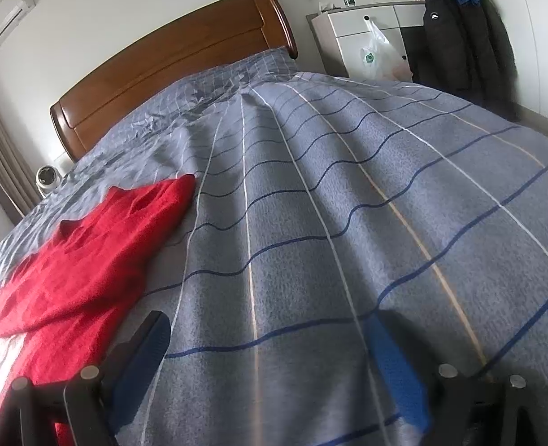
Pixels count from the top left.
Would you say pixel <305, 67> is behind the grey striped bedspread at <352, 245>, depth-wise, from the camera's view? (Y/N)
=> Y.
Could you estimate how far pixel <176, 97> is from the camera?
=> Approximately 122 centimetres.
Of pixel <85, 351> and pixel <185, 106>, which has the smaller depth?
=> Pixel <85, 351>.
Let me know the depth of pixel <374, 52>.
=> Approximately 119 centimetres.
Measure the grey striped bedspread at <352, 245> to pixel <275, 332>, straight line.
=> Approximately 6 centimetres.
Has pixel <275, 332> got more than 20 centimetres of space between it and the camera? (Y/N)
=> N.
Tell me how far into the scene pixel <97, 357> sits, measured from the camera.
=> Approximately 13 centimetres.
